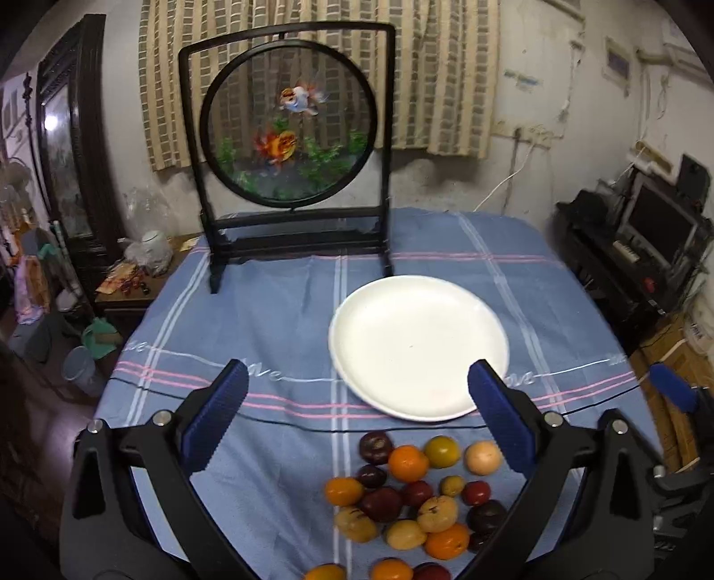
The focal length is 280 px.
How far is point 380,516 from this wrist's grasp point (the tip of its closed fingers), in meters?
0.20

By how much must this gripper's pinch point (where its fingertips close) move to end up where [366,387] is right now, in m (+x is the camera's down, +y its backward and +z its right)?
(0.096, -0.195, 0.012)

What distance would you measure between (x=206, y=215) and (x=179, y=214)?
960 millimetres

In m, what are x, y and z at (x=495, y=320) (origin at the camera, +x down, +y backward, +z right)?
(0.058, -0.383, 0.214)

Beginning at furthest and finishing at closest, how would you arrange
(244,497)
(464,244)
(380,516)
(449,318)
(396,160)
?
1. (396,160)
2. (464,244)
3. (449,318)
4. (244,497)
5. (380,516)

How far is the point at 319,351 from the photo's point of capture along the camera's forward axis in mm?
380

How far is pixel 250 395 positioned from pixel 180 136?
1.06 m

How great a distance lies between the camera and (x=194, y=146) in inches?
14.38

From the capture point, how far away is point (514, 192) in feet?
3.58

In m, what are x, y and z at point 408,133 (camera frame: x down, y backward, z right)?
(-0.562, -0.912, 0.193)

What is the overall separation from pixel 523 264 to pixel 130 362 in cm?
77.6

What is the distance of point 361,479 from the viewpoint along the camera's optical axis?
9.07 inches

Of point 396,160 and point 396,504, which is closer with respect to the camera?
point 396,504

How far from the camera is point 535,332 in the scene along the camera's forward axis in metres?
0.39

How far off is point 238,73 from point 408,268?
0.47 m

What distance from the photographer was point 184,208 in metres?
1.13

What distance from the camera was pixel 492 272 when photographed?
49.8 centimetres

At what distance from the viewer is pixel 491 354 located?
1.166ft

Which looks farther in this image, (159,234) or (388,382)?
(159,234)

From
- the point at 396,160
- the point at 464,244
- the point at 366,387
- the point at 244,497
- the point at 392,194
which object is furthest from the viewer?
the point at 392,194

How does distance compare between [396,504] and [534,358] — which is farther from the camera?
[534,358]

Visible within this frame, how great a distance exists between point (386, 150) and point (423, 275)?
23.8 cm

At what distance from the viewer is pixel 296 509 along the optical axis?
212 mm

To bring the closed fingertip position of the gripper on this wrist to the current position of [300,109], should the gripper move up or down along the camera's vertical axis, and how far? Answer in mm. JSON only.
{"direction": "up", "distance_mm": 308}

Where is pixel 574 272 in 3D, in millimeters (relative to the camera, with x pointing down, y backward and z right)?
(-57, -1195, 1235)

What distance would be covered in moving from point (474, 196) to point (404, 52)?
0.70 m

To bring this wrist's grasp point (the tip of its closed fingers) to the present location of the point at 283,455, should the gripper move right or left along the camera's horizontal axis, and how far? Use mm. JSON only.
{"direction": "left", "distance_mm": 84}
